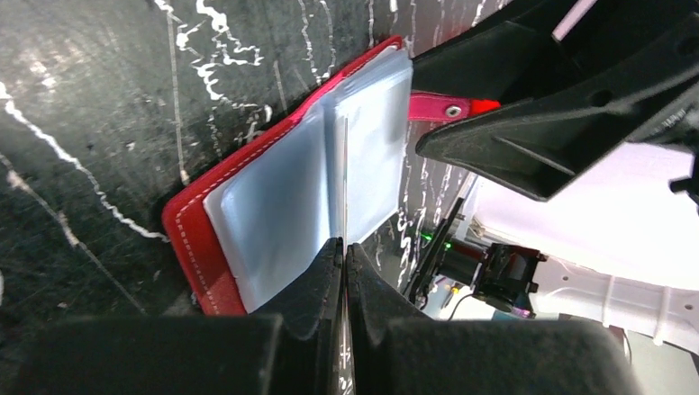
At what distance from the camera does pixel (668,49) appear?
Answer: Roughly 153 mm
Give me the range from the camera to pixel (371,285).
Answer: Roughly 96 mm
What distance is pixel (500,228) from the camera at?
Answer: Roughly 920 mm
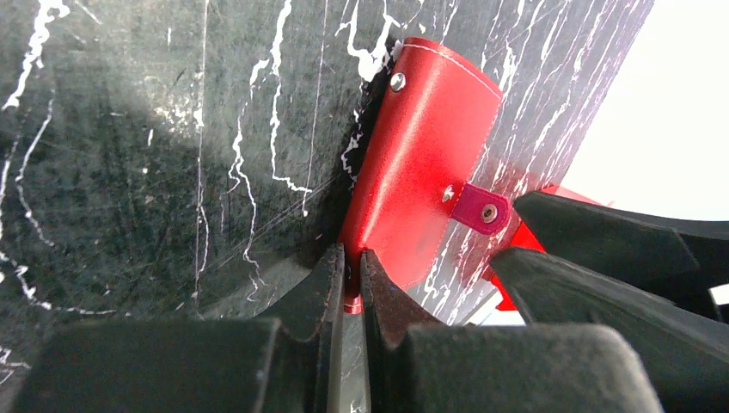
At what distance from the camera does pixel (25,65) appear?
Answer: Roughly 65 mm
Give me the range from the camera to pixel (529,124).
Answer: Roughly 309 mm
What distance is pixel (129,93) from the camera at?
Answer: Roughly 79 mm
